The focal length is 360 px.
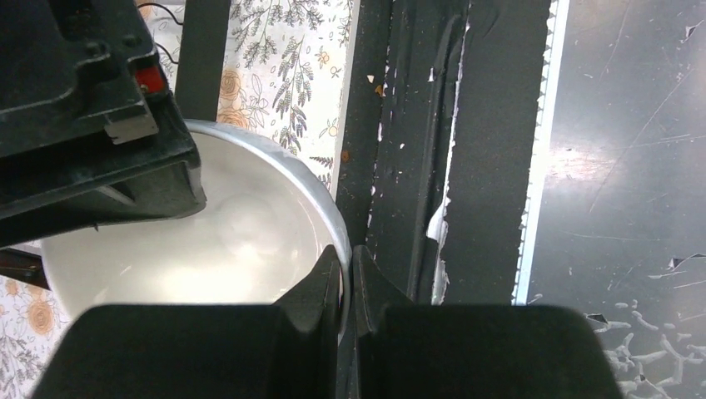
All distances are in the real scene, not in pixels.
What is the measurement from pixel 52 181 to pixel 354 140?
0.242m

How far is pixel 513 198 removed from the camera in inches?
10.49

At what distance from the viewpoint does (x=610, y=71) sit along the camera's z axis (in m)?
0.247

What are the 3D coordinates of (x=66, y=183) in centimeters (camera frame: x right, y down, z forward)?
(-6.5, -0.5, 7.9)

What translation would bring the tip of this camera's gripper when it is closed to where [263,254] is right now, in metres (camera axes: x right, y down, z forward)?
(-0.043, 0.006, 0.026)

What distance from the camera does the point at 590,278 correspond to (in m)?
0.254

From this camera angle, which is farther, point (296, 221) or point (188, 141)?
point (296, 221)

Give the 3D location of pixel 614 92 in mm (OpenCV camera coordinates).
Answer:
(181, -77, 247)

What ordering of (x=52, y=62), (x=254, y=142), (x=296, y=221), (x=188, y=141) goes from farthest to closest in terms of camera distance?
(x=296, y=221)
(x=254, y=142)
(x=188, y=141)
(x=52, y=62)

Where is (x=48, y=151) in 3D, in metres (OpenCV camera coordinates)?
(-0.068, -0.011, 0.079)

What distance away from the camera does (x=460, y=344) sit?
0.032 m

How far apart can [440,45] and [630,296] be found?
230 mm

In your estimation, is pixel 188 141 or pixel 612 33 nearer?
pixel 188 141

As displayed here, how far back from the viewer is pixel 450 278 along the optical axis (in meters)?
0.281

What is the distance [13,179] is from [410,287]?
0.842 ft

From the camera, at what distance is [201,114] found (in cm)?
29.9

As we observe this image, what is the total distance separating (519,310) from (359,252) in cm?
9.6

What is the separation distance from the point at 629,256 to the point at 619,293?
1.08 inches

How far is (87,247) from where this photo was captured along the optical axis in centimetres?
14.5

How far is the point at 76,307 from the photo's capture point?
0.465 feet

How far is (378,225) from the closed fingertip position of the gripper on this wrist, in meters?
0.150

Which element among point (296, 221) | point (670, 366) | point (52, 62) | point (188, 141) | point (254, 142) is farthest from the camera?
point (670, 366)

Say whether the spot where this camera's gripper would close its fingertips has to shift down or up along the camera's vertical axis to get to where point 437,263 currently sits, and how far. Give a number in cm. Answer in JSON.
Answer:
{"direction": "down", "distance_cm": 2.9}

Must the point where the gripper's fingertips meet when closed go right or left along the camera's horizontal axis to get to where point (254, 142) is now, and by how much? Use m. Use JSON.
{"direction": "left", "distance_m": 0.030}

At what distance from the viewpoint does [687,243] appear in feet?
0.782

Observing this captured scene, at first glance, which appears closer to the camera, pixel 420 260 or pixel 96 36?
pixel 96 36
